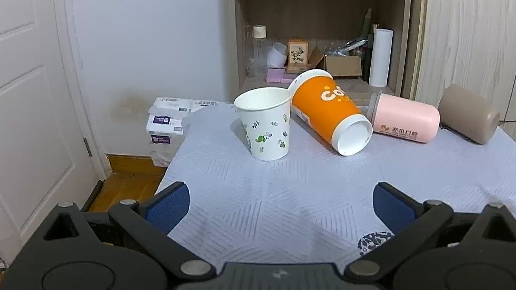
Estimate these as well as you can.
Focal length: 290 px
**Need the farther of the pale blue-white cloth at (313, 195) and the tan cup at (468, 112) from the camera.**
It would be the tan cup.

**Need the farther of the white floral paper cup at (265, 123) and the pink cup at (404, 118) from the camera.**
It would be the pink cup.

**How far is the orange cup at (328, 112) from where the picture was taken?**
The orange cup at (328, 112) sits about 392mm away.

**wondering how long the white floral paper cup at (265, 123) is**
101mm or so.

